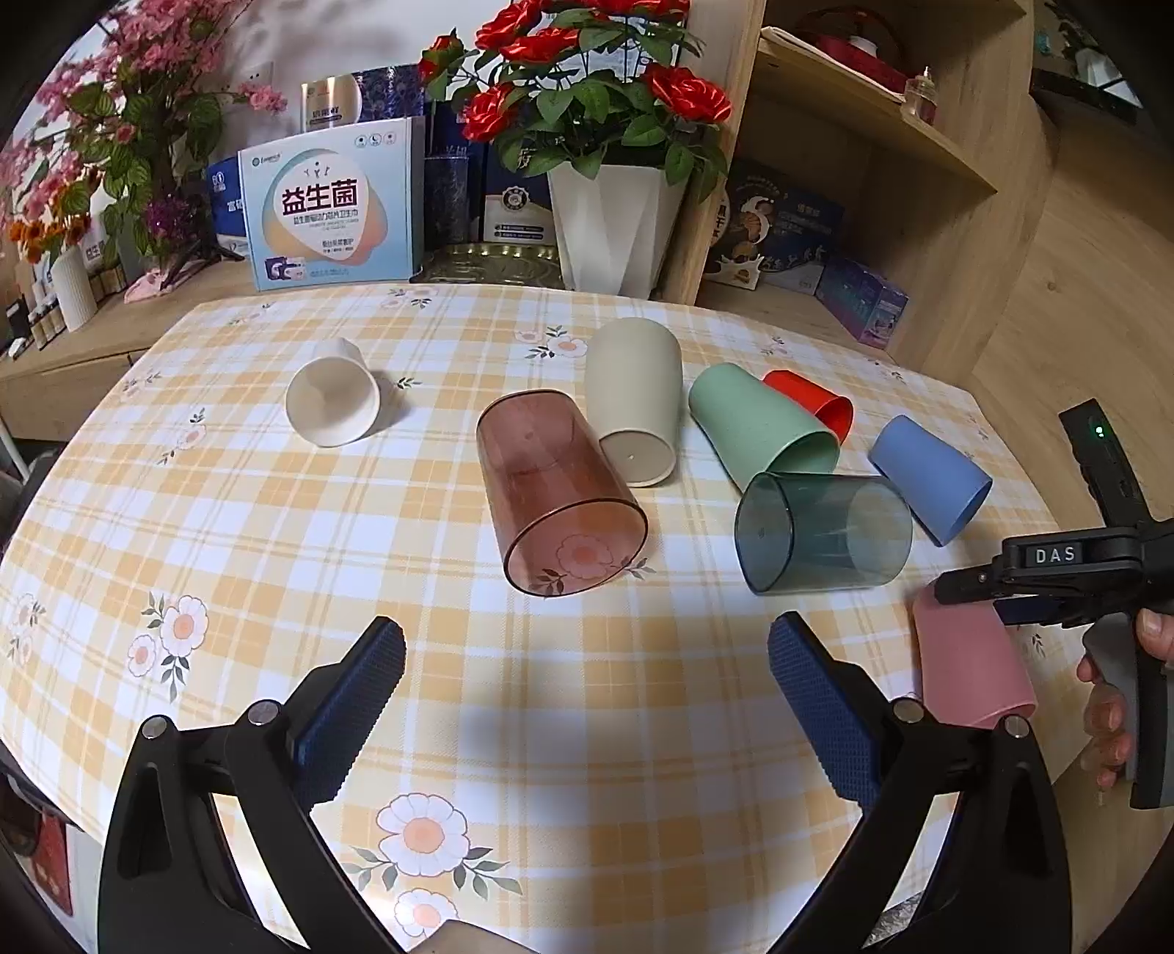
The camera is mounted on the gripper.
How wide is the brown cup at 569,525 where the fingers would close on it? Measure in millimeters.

61 mm.

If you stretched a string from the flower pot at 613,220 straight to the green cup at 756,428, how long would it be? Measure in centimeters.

32.4 cm.

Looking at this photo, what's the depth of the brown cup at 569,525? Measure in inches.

7.4 in.

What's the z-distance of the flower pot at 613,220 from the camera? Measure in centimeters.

44.0 cm.

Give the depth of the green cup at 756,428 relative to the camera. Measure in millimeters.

265 mm.

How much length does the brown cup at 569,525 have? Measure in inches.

4.2 in.

